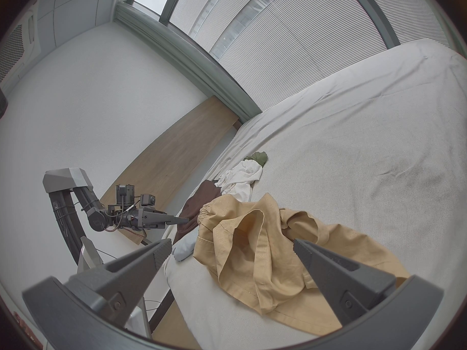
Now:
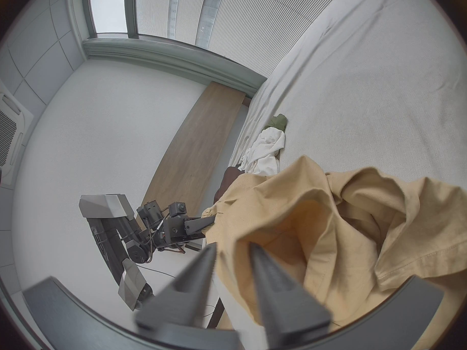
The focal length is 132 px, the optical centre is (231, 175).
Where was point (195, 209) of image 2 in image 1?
[162, 206]
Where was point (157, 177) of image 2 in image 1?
[134, 166]
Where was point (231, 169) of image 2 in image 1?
[207, 182]
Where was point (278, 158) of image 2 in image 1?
[252, 187]
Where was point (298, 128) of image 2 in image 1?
[274, 168]
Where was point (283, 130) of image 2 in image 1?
[262, 166]
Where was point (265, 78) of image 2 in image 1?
[260, 111]
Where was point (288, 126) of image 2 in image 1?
[267, 163]
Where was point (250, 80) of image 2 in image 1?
[247, 107]
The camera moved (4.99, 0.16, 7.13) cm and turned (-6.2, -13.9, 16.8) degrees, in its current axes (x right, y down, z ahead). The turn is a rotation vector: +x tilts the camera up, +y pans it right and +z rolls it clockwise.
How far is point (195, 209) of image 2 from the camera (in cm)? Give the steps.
In image 1: (162, 206)
Lens distortion: too large to triangulate
Depth ≈ 88.6 cm
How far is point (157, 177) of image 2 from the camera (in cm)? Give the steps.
In image 1: (134, 166)
Lens distortion: too large to triangulate
Depth ≈ 87.2 cm
